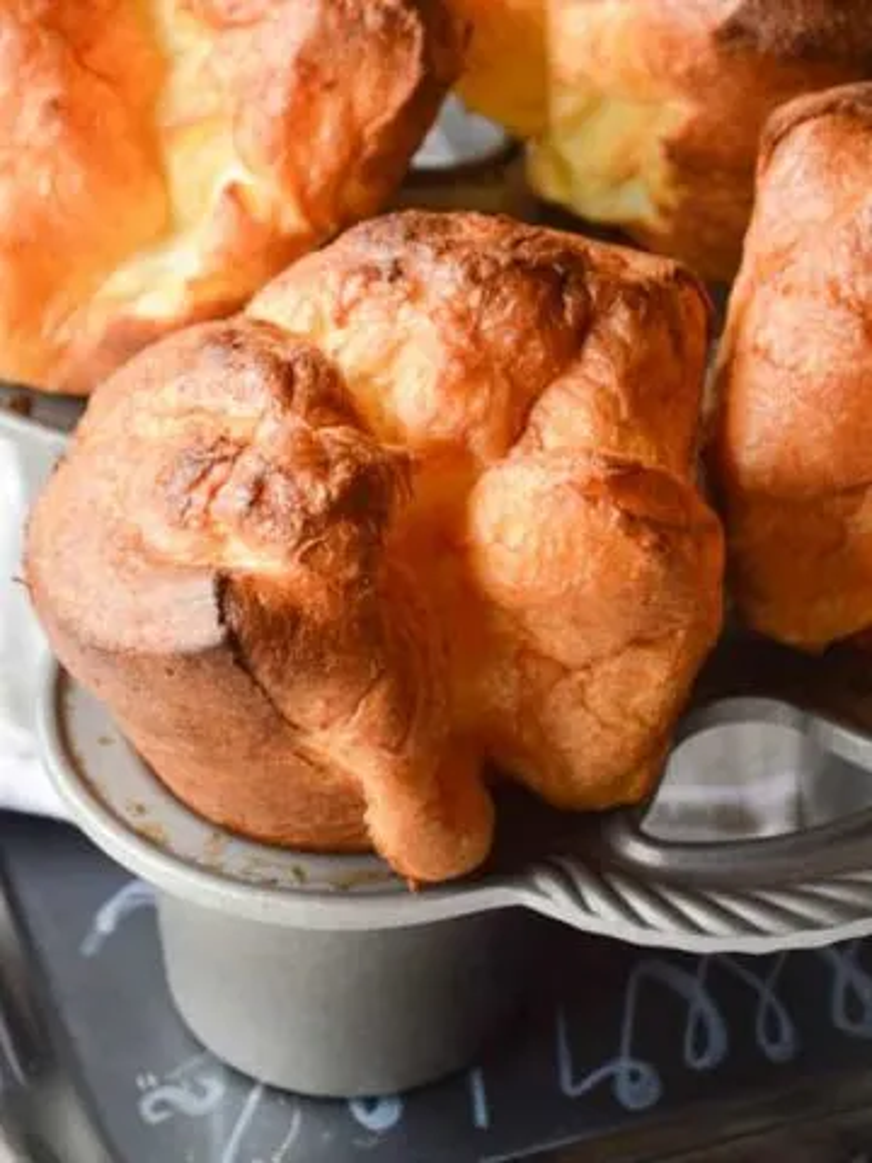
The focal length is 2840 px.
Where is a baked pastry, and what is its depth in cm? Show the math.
Location: (396, 539)
Endpoints: (100, 694), (701, 374)
Size in pixels = √((701 − 100)² + (694 − 374)²) = 681 px
Actual size ≈ 10.3 cm
Depth = focal length × actual size ÷ size in pixels = 2840 × 10.3 ÷ 681 = 43.0 cm
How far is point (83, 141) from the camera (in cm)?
49.9
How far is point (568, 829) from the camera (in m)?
0.45
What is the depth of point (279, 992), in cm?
48.1
